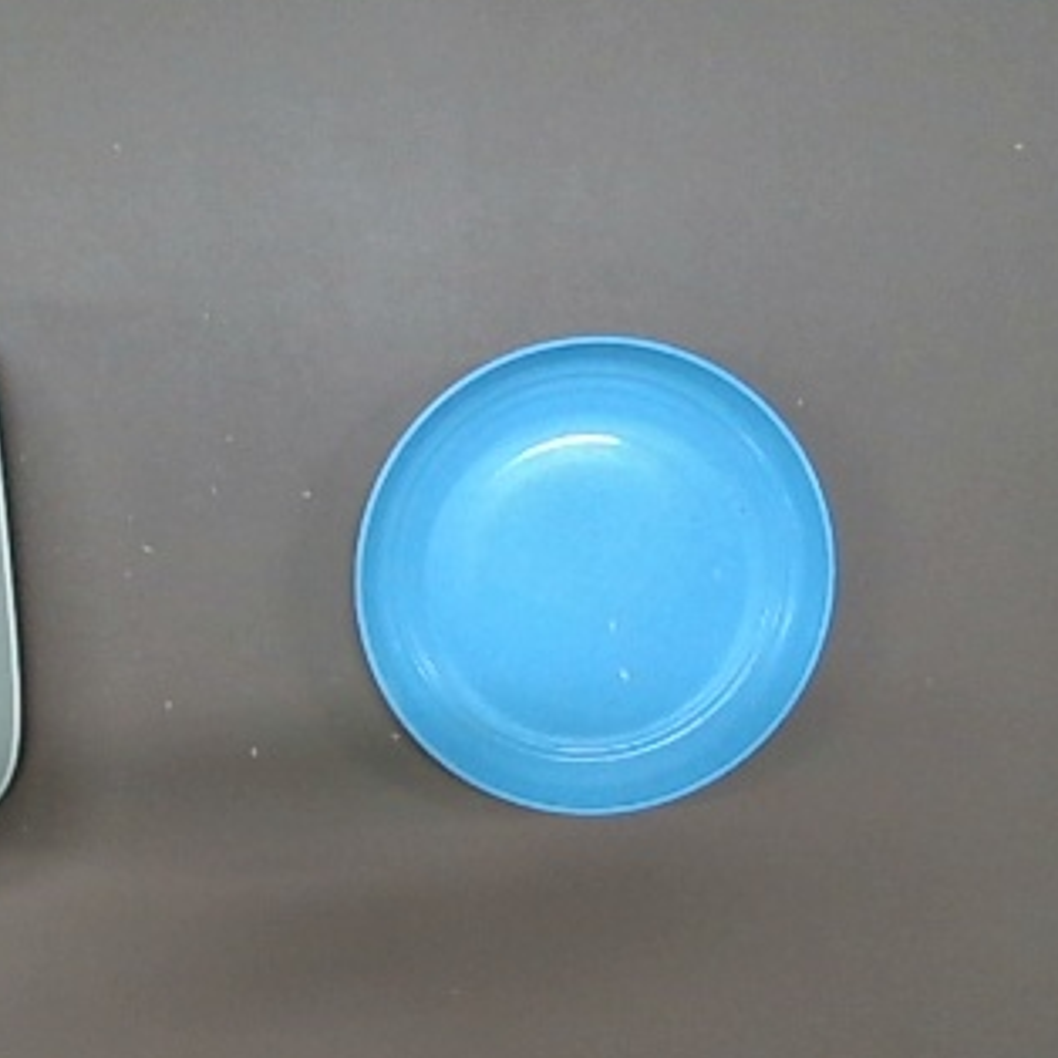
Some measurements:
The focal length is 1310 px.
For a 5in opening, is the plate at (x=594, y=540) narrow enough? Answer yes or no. No.
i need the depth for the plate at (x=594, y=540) 21.7in.
